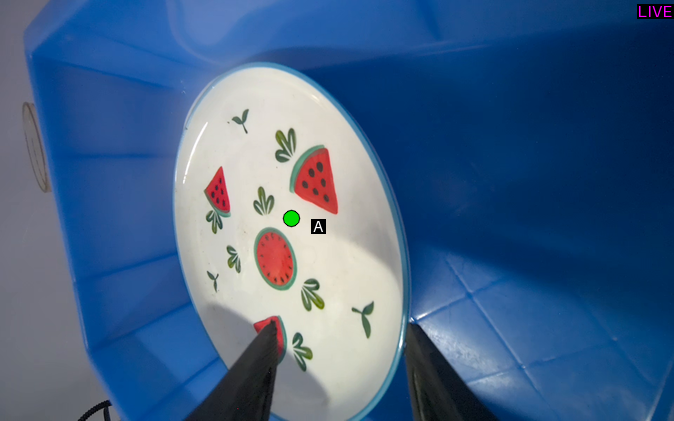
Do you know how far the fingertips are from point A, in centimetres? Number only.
7.1
